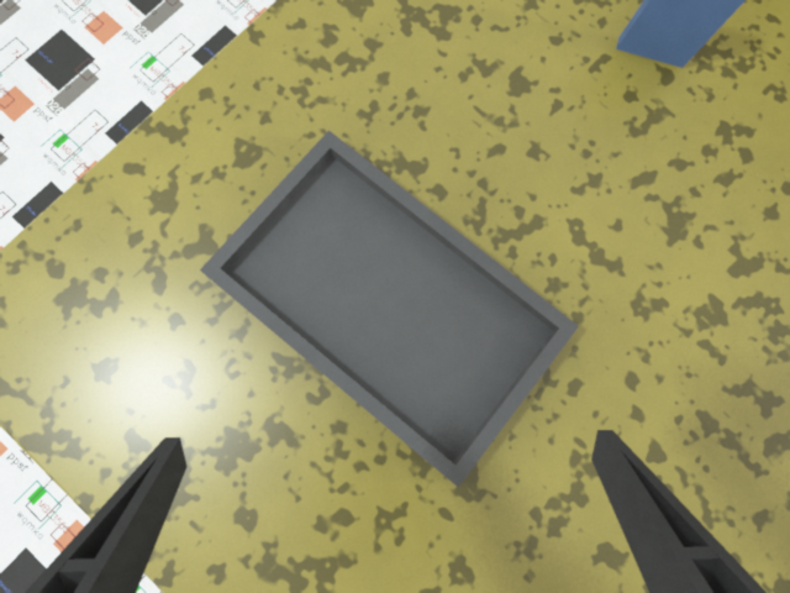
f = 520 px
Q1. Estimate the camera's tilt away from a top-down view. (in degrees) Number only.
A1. 11

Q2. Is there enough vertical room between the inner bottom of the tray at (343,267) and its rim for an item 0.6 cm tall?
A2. yes

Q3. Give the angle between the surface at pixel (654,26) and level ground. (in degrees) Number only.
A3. 90

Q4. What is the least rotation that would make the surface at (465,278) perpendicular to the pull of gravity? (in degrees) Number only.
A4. 0

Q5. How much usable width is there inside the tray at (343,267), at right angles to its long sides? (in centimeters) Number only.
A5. 7.4

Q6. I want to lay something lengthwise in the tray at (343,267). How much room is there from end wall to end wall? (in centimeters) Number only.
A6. 13.2

